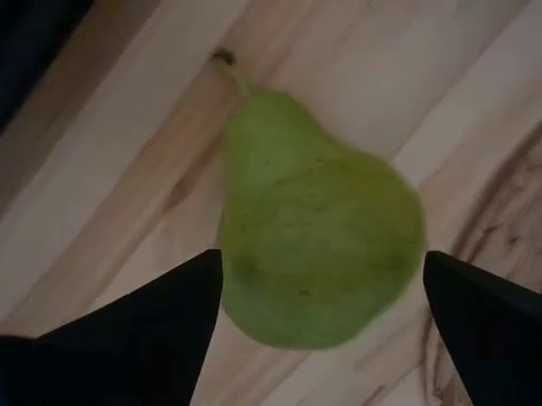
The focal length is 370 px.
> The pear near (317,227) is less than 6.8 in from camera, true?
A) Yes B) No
A
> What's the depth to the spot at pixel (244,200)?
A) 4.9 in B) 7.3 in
A
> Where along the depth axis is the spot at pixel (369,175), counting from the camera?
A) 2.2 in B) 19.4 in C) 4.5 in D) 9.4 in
C
